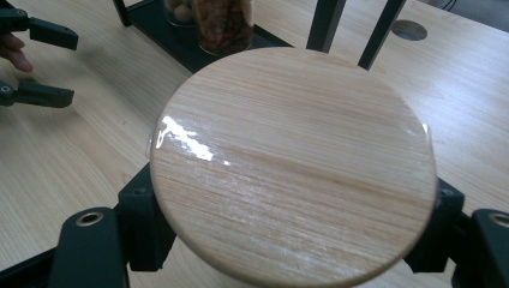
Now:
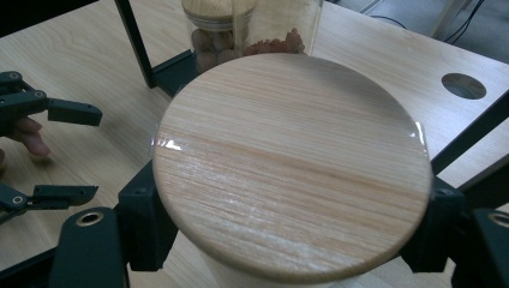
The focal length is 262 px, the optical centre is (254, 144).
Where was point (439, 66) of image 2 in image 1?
hidden
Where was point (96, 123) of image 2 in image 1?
[73, 46]
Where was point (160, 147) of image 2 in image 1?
moved
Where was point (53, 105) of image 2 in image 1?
[33, 23]
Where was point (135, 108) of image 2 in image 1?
[110, 42]
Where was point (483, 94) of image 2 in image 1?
[424, 37]
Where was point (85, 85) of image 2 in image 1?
[66, 23]
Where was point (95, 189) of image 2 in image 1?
[71, 92]
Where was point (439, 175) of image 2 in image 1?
hidden
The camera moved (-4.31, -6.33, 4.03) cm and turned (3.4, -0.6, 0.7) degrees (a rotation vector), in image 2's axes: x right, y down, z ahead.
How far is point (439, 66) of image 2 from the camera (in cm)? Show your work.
In image 1: hidden, so can't triangulate
Depth ≈ 33.6 cm
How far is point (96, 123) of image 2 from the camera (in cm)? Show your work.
In image 1: (73, 46)
Lens distortion: small
With the camera's turn undone = (73, 46) rotated by (-3.4, 0.6, -0.7) degrees = (79, 66)
Disparity in y = 66 − 123 = -57 px
Pixels from centre = 66 − 144 = -78 px
Depth = (focal length × move down − pixels from centre × move ahead) / disparity = (262 × (-6.33) − (-78) × 4.03) / (-57) = (-1658.46 − (-314.34)) / (-57) = -1344.12 / (-57) = 23.6 cm
